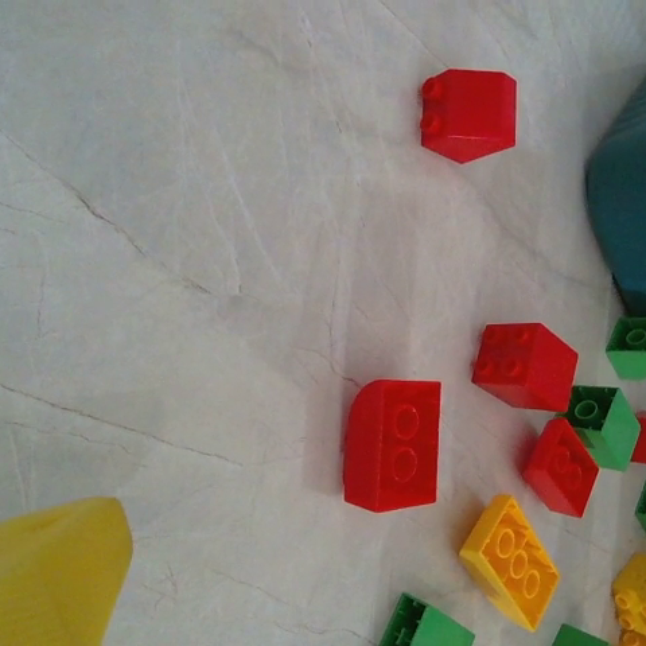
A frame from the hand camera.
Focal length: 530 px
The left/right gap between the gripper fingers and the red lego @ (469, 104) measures 0.035m right.
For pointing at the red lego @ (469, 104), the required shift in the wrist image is up.
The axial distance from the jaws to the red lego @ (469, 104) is 0.182m.
